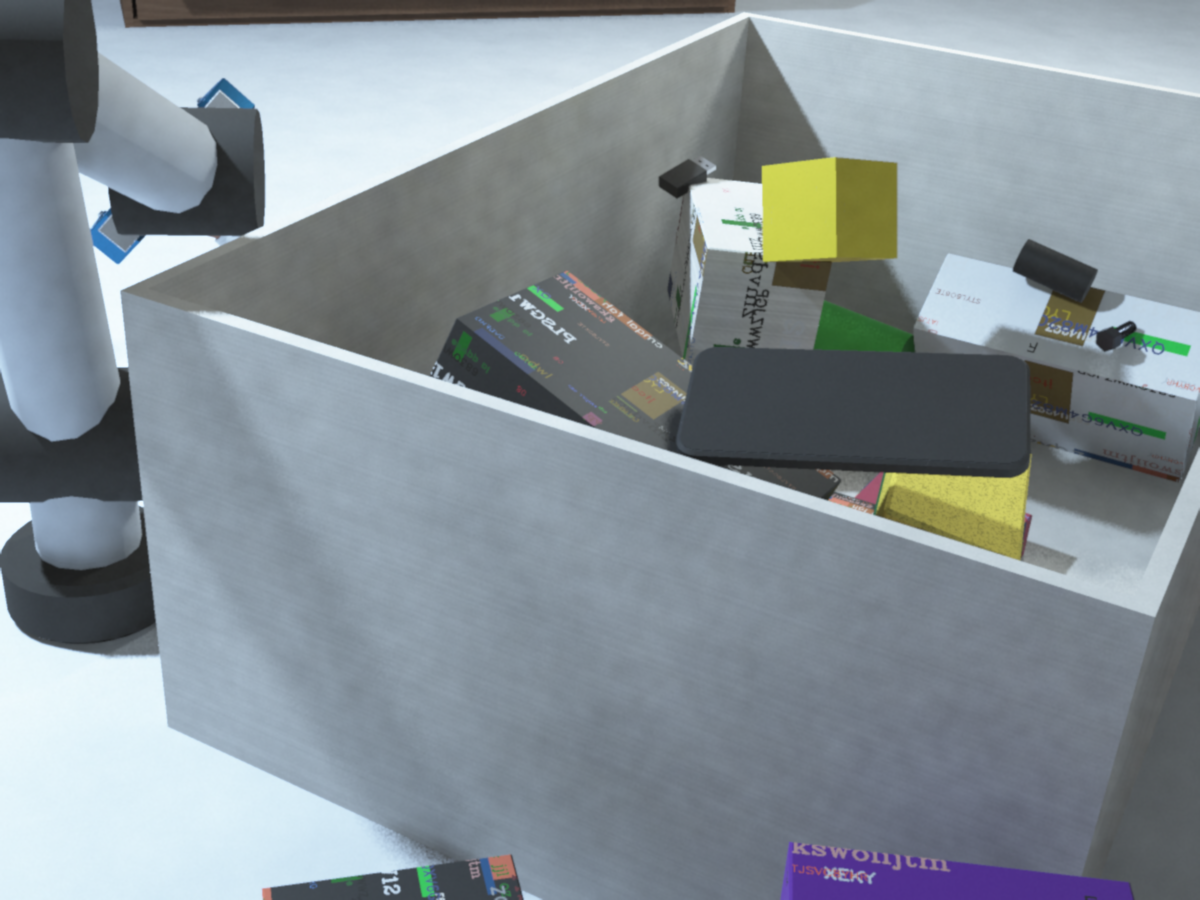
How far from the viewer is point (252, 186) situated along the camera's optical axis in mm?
771

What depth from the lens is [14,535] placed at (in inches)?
30.51

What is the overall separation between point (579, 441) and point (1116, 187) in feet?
1.967

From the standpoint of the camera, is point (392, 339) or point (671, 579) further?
point (392, 339)

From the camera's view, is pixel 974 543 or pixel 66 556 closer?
pixel 974 543

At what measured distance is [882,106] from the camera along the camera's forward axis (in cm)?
103.5

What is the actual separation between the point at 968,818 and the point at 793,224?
40.0 centimetres

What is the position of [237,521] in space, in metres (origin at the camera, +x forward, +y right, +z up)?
(0.621, -0.148, -0.029)

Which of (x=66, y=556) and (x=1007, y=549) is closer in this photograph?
(x=1007, y=549)

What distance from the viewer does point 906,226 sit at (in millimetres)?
1062

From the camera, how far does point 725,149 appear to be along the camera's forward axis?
108.4 cm

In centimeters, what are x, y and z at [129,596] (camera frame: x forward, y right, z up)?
(75.0, -23.2, -7.2)

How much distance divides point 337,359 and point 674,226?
52.3 centimetres

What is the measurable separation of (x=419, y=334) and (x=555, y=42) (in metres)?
1.117

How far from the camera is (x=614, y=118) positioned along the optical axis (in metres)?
0.917

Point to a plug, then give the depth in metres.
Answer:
(685,176), 0.929 metres

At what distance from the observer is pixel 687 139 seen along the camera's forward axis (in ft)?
3.350

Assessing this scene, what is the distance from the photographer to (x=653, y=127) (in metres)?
0.969
